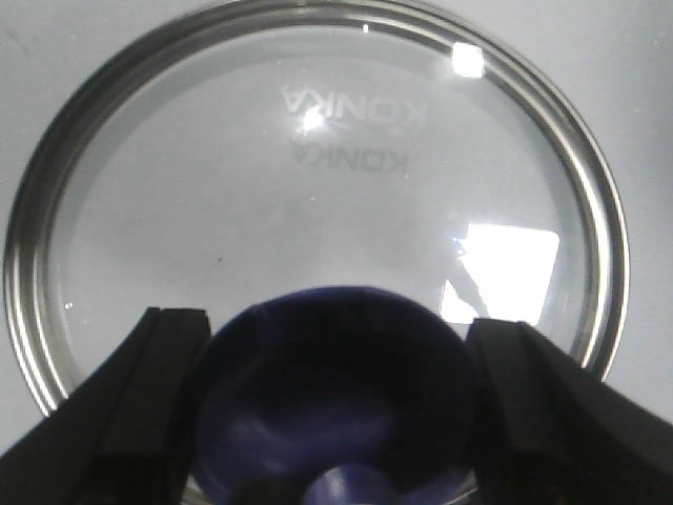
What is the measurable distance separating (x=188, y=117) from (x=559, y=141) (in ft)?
0.340

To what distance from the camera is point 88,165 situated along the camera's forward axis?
5.69 inches

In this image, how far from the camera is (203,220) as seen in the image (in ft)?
0.494

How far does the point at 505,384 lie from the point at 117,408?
63mm

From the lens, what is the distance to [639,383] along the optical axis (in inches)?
6.81

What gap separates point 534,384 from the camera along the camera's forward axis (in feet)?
0.291

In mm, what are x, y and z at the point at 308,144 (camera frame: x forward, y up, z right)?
(146, 24, -8)

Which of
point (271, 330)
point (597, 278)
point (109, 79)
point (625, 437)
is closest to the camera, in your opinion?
point (625, 437)

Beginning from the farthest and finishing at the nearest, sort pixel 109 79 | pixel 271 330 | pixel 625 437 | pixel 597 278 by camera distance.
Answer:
1. pixel 597 278
2. pixel 109 79
3. pixel 271 330
4. pixel 625 437

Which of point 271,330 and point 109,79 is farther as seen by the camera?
point 109,79

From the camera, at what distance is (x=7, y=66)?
0.137 metres

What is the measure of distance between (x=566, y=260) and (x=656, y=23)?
2.75 inches

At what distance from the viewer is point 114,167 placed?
0.476 feet

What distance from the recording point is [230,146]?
0.476 ft

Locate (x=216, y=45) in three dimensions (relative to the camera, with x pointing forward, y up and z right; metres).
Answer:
(0.137, 0.049, -0.032)

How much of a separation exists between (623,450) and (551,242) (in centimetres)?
9.6

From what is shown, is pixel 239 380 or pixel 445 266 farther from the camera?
pixel 445 266

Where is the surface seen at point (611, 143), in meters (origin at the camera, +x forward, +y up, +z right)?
(0.150, 0.025, 0.079)

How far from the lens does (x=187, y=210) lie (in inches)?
5.88

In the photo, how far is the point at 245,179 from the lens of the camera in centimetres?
14.8

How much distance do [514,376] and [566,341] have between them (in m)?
0.088

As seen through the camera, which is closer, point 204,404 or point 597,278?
point 204,404
